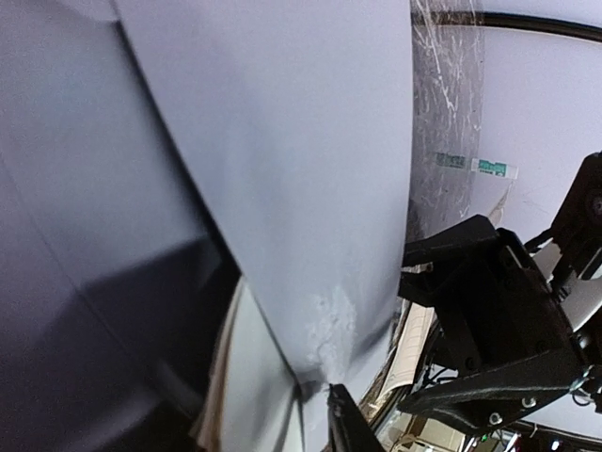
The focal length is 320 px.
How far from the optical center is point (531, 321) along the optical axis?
0.123m

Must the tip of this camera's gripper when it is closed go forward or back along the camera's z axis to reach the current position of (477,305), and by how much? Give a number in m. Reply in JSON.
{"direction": "forward", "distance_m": 0.070}

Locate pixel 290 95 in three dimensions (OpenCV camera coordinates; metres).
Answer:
(-0.001, -0.032, 0.075)

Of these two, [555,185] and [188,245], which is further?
[555,185]

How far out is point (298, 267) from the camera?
0.092m

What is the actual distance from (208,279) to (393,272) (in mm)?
108

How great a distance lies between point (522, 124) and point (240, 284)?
80.9 centimetres

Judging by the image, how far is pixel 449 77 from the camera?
0.256 m

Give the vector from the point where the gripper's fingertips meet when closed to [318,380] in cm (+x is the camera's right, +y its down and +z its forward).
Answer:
(0.7, 0.6, 2.5)

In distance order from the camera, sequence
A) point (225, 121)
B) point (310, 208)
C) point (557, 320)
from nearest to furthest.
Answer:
point (225, 121), point (310, 208), point (557, 320)

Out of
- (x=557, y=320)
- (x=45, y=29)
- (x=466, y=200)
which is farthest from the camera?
(x=466, y=200)

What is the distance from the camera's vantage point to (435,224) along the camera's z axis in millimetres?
298

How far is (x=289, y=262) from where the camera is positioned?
0.088 meters

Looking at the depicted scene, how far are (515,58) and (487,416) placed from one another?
0.833m

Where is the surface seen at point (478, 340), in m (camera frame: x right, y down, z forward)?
(0.105, 0.064, 0.154)

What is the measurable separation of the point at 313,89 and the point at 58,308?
78 millimetres

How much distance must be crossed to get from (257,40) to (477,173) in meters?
0.755

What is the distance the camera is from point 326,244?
0.330ft

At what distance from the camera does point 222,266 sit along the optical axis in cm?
7.6

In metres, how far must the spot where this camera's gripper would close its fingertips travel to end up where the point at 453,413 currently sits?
0.077

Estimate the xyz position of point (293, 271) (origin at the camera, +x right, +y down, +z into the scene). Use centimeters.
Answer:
(0.0, 1.2, 9.1)

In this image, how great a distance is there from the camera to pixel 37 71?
34 mm

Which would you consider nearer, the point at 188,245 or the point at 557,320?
the point at 188,245

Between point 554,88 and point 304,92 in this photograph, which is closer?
point 304,92

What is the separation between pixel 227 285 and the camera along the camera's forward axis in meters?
0.078

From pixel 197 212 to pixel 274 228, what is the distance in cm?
2.2

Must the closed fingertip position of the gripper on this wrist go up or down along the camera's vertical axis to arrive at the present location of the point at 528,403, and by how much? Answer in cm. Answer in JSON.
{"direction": "down", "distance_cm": 2.5}
